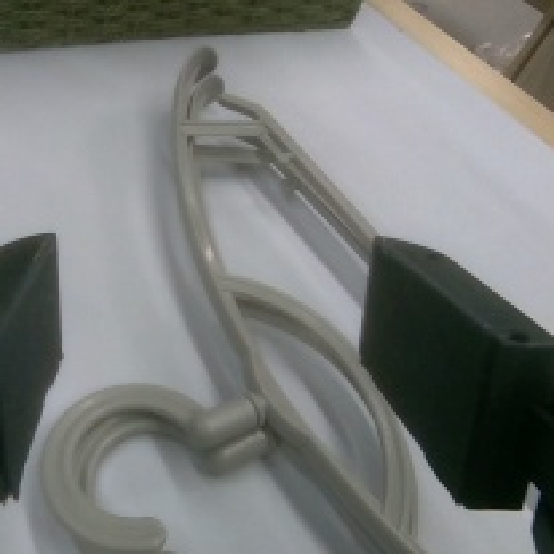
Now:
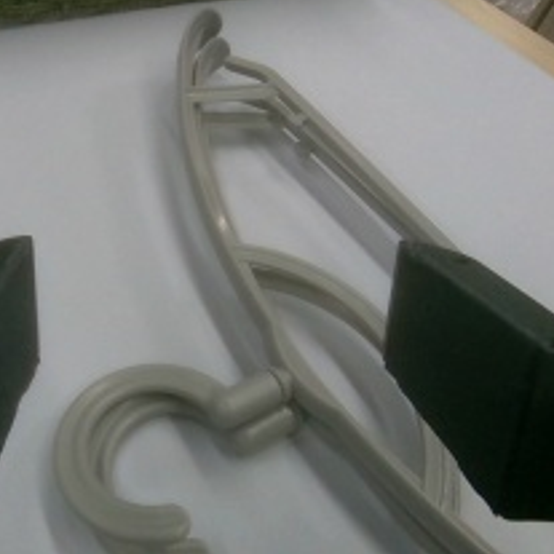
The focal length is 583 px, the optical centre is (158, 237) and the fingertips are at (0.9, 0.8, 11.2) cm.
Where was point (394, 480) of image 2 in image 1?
[357, 504]
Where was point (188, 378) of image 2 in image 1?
[170, 399]
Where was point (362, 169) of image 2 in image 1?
[342, 208]
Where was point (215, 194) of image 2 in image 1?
[203, 224]
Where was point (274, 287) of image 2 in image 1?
[254, 317]
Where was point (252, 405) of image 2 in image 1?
[229, 427]
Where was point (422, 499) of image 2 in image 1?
[381, 522]
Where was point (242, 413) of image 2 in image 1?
[219, 434]
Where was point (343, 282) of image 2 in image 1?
[320, 315]
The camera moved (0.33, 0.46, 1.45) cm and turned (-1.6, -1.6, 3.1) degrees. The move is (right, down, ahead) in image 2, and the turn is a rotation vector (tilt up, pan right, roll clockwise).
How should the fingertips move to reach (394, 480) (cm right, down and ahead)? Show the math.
In image 1: (357, 504)
Lens distortion: small
Without the rotation = (357, 504) rotated by (1.6, 1.6, -3.1) degrees = (387, 476)
Parallax in x = 387 − 394 = -7 px, too small to triangulate
Estimated depth ≈ 18.8 cm
Right of the camera = (x − centre x) × depth ÷ focal length = (394 − 158) × 18.8 ÷ 583 = 7.6 cm
Down from the camera = (y − centre y) × depth ÷ focal length = (480 − 237) × 18.8 ÷ 583 = 7.8 cm
Offset = (right, down, depth) − fingertips = (7.6, 7.8, 18.8) − (0.9, 0.8, 11.2) = (6.7, 7.0, 7.6) cm
Between the fingers? no
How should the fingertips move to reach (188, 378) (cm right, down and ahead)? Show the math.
In image 1: (170, 399)
Lens distortion: small
Without the rotation = (170, 399) rotated by (1.6, 1.6, -3.1) degrees = (194, 380)
Parallax in x = 194 − 188 = 6 px, too small to triangulate
Estimated depth ≈ 20.9 cm
Right of the camera = (x − centre x) × depth ÷ focal length = (188 − 158) × 20.9 ÷ 583 = 1.1 cm
Down from the camera = (y − centre y) × depth ÷ focal length = (378 − 237) × 20.9 ÷ 583 = 5.1 cm
Offset = (right, down, depth) − fingertips = (1.1, 5.1, 20.9) − (0.9, 0.8, 11.2) = (0.2, 4.3, 9.7) cm
Between the fingers? no
